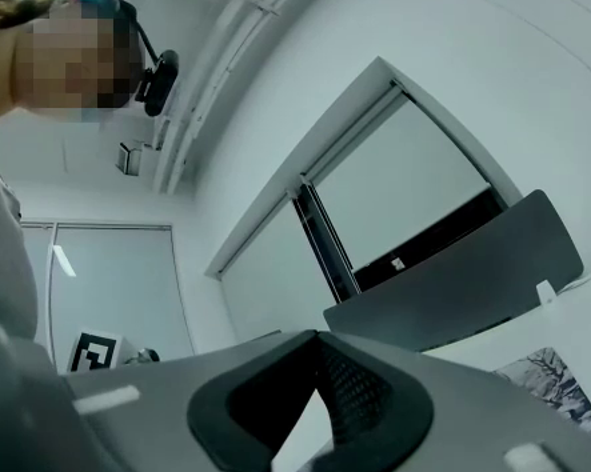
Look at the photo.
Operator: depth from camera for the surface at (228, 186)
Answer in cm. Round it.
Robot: 153 centimetres
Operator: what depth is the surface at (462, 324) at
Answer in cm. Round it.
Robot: 40 centimetres
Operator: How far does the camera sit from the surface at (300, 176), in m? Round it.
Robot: 1.16 metres
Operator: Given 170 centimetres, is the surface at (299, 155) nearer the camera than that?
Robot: Yes
